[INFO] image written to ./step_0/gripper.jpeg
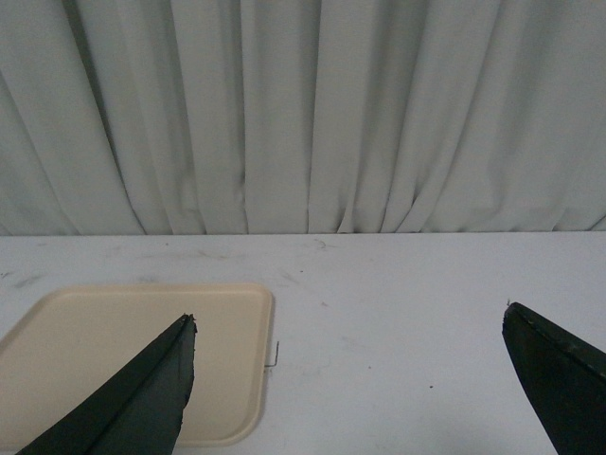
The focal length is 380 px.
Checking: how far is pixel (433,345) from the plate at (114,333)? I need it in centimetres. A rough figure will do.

38 cm

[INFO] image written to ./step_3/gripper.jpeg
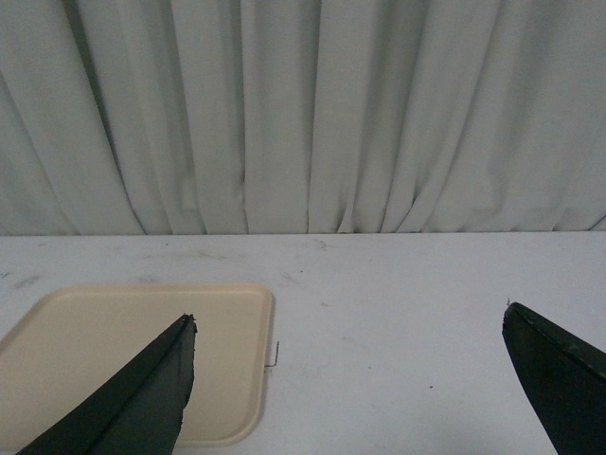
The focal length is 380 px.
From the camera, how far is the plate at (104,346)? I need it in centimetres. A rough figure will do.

43 cm

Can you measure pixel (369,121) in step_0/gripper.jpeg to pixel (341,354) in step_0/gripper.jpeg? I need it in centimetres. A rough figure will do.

31 cm

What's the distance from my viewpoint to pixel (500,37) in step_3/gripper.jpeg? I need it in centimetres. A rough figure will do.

45 cm

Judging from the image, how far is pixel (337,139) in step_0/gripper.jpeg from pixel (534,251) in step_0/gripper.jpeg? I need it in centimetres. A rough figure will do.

36 cm

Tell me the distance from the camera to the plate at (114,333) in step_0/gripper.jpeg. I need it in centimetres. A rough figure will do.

45 cm

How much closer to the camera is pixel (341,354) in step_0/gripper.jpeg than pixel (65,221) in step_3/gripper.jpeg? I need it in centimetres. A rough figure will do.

21 cm

